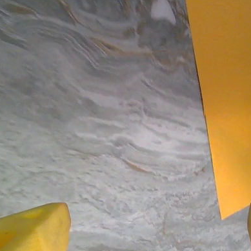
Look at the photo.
### I need the distance between the fingertips and the long orange rectangle at [235, 88]. [cm]
16.5 centimetres

